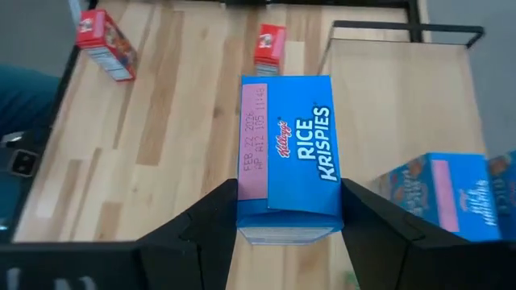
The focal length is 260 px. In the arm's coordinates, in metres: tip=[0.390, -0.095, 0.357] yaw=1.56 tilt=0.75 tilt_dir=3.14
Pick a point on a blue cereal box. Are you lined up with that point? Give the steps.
Blue cereal box: pixel (289, 214)
Where the gripper would land, going straight down: (286, 191)
Offset right in the picture ≈ 0.000 m
Offset up in the picture ≈ -0.011 m
Picture right, in the arm's axes = (cos(yaw), sin(yaw)) = (cos(1.56), sin(1.56)) = (0.011, 1.000)
Picture up, in the arm's axes = (-sin(yaw), cos(yaw)) = (-1.000, 0.011)
Move = offset right × picture right + offset up × picture up = 0.000 × (0.011, 1.000) + (-0.011) × (-1.000, 0.011) = (0.011, 0.000) m
New position = tip + move = (0.390, -0.095) + (0.011, 0.000) = (0.401, -0.095) m
Distance to move = √(0.011² + 0.000²) = 0.011 m
Lined up (within 0.02 m)? 0.011 < 0.02, so yes
